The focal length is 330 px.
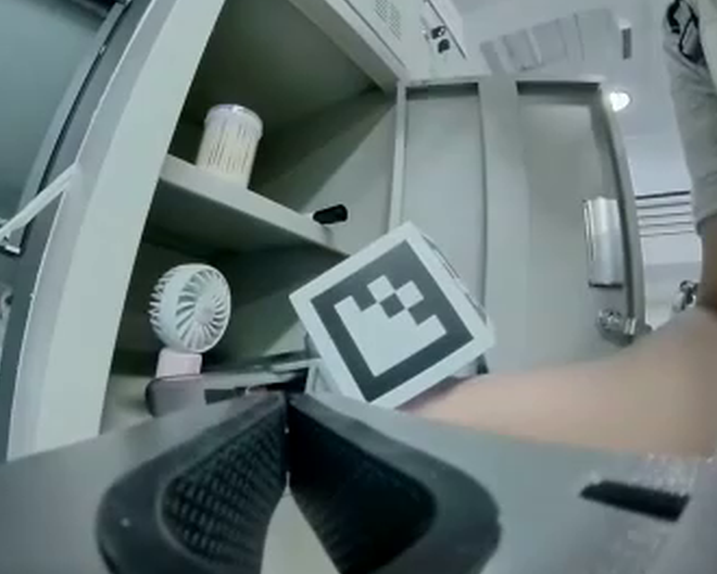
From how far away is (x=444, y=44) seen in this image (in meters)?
0.448

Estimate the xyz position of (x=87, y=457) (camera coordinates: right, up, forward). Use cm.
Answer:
(-5.8, -4.2, 5.6)

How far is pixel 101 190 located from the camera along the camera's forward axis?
0.123 metres

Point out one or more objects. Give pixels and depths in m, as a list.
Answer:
- fan [185, 305]: 0.180 m

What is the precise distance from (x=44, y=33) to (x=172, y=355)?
3.340 ft

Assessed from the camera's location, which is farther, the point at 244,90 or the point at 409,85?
the point at 244,90

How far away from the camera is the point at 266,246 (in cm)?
45.7

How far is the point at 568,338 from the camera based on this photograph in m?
0.305

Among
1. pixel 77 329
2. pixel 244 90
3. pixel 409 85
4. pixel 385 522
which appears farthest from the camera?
pixel 244 90

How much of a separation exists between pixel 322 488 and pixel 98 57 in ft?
3.426

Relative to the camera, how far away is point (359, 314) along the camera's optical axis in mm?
141

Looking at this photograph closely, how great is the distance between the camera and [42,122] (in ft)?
1.667

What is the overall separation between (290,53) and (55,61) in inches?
29.97

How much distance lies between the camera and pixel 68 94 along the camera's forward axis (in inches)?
20.39

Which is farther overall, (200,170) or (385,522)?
(200,170)

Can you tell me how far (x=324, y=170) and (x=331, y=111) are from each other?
0.110 metres

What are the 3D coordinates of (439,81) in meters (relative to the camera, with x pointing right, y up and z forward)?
(0.112, 0.251, 0.365)

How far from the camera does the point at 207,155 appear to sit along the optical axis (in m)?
0.247
